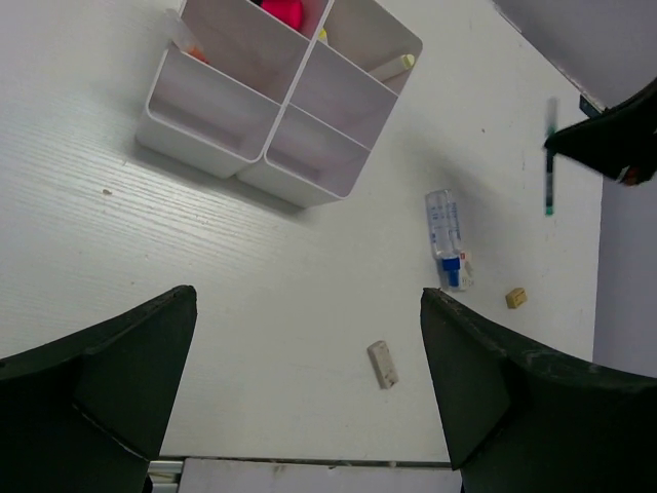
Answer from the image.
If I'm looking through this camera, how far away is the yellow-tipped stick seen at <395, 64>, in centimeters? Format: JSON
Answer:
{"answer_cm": 36.8}
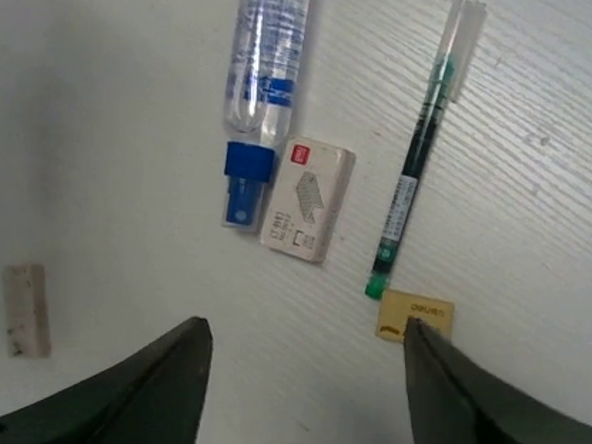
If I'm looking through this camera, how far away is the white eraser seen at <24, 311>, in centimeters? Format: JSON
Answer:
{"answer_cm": 32.1}
